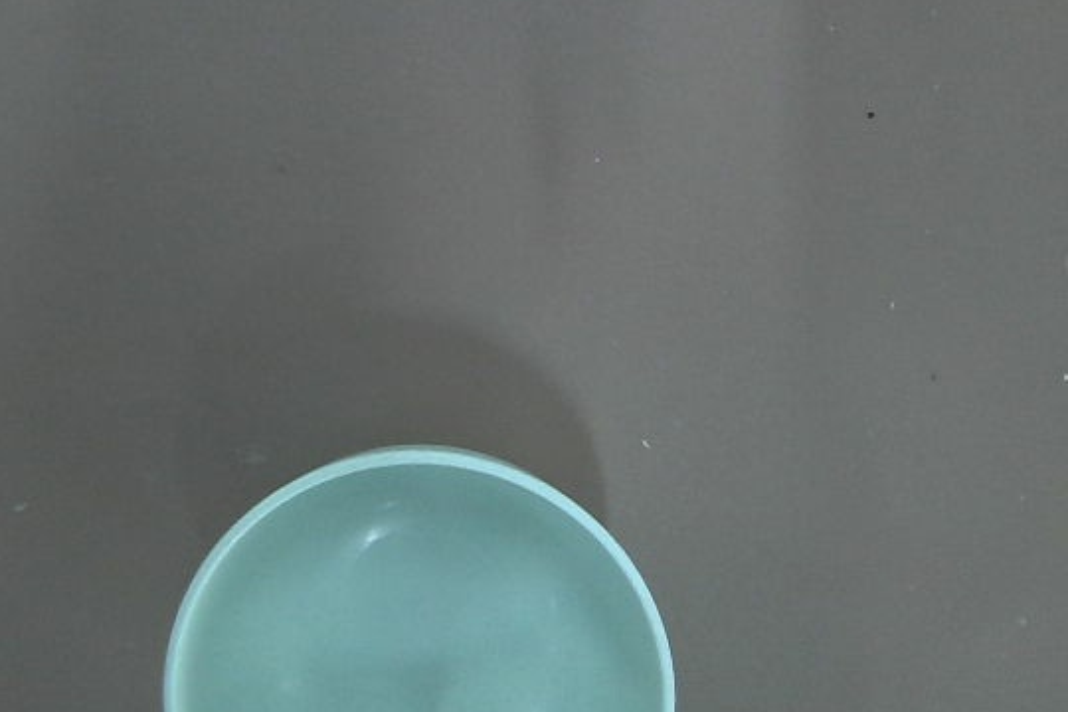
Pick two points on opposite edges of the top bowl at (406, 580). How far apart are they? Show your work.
Actual size ≈ 11.7 cm
Edges: (192, 582), (641, 582)
Apparent size = 641 - 192 = 449 px
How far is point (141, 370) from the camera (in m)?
0.291
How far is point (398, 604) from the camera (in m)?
0.291
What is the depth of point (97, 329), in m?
0.290
